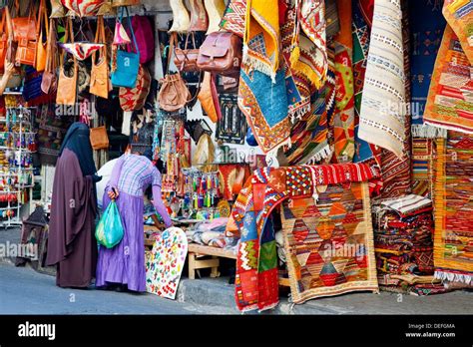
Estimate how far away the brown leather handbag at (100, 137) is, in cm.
1264.1
